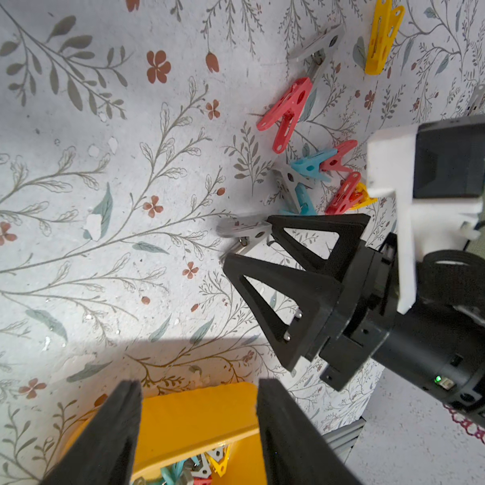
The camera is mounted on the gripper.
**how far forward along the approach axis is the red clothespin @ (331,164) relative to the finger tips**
0.21 metres.

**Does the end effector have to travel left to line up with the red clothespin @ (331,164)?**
No.

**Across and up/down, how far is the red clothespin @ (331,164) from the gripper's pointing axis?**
Right by 0.12 metres and up by 0.03 metres.

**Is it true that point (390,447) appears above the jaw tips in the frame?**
No.

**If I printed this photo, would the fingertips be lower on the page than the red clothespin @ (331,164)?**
Yes.

